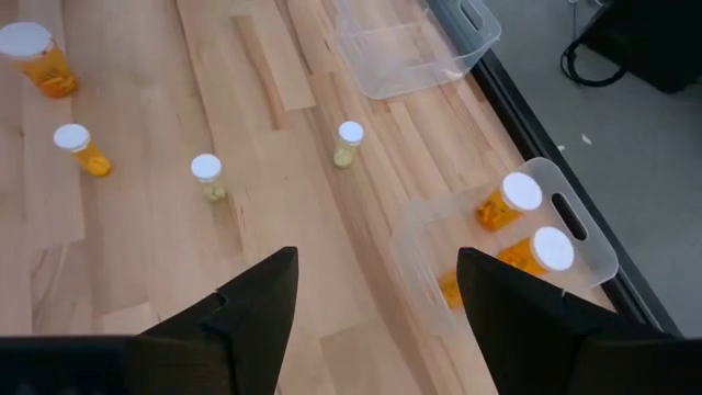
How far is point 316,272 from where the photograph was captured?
373 millimetres

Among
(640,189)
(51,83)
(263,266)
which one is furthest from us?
(640,189)

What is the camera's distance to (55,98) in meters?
0.401

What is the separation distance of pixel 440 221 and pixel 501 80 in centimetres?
25.2

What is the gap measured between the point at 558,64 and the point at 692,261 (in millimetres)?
1189

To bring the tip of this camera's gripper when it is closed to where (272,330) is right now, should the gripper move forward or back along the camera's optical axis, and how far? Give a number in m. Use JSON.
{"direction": "back", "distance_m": 0.029}

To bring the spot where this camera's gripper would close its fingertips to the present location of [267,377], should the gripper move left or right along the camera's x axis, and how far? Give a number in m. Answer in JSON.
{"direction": "left", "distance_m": 0.028}

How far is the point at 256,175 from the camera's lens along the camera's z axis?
1.333 feet

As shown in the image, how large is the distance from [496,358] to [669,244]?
6.853ft

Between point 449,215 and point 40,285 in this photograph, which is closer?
point 40,285

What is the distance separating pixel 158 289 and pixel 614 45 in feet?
8.327

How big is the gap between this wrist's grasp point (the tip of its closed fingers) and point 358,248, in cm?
28.5

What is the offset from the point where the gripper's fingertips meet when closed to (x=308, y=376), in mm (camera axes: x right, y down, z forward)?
(-48, 146, 222)

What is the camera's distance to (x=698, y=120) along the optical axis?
2.018 m

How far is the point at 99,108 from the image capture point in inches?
16.04

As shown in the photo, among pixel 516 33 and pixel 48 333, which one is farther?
pixel 516 33

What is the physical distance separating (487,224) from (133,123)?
0.430 m

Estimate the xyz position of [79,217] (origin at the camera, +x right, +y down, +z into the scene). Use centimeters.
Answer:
(-26.9, 1.7, 35.2)

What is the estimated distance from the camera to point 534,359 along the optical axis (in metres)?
0.071

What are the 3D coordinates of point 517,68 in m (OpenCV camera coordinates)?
(0.920, -0.725, 1.937)

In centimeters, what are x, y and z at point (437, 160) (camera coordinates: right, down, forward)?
(11.4, -5.2, 46.2)

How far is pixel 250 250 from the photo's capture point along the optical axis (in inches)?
14.54

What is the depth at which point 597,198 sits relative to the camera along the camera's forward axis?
1643 millimetres

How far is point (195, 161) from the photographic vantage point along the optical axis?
1.092 feet

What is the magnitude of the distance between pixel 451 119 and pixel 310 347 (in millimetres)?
348

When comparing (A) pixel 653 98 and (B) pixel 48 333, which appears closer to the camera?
(B) pixel 48 333

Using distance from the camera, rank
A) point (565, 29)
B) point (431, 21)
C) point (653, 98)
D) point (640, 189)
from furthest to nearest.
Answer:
point (565, 29) → point (653, 98) → point (640, 189) → point (431, 21)
